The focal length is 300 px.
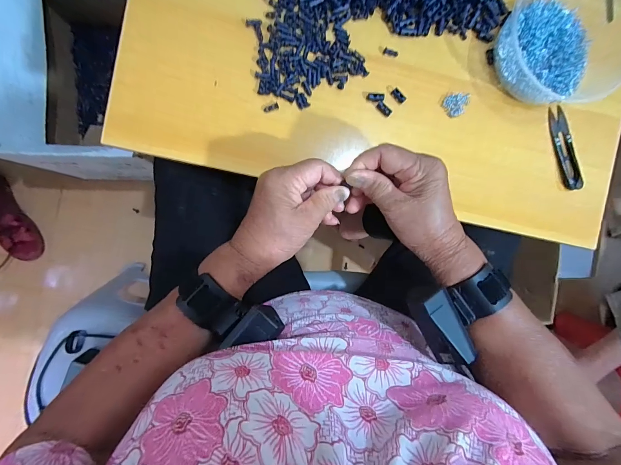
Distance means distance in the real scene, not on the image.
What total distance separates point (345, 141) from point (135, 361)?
30.0 centimetres

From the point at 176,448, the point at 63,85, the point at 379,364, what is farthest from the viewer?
the point at 63,85

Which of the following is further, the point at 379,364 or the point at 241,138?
the point at 241,138

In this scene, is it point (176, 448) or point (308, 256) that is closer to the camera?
point (176, 448)

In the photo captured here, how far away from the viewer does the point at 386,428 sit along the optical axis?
0.197 meters

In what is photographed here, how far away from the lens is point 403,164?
260 mm

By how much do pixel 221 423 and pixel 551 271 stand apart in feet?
2.492

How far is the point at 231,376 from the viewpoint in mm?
201

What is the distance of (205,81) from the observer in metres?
0.323

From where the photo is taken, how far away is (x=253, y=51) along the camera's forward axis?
326mm

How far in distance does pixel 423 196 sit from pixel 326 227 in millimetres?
589

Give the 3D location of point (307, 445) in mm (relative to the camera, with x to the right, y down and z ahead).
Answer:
(-2, 123, 172)

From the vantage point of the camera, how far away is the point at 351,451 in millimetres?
180

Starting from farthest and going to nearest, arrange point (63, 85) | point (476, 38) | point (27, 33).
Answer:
point (63, 85), point (27, 33), point (476, 38)

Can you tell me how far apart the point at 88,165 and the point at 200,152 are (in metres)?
0.449

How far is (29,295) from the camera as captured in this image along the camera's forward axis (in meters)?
0.792

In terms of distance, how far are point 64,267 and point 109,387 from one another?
77.4cm

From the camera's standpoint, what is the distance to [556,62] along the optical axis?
34.3 centimetres

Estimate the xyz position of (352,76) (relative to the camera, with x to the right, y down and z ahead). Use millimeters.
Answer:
(47, -176, 336)

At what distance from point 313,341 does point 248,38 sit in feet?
1.054

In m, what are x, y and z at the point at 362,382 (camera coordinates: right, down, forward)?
(0.039, 0.112, 0.223)

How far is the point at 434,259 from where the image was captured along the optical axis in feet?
0.886

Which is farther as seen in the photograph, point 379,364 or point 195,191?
point 195,191
